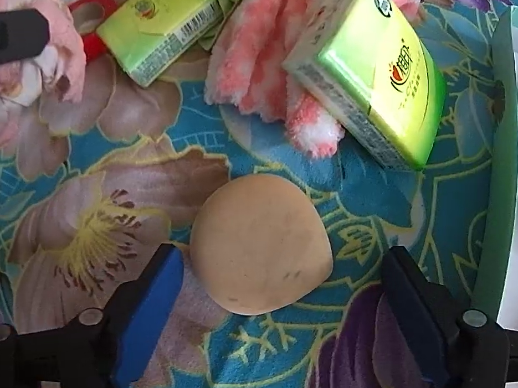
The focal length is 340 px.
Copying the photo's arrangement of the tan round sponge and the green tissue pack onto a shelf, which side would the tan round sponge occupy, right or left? Right
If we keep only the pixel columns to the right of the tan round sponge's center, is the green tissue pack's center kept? No
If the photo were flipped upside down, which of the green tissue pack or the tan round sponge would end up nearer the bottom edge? The green tissue pack
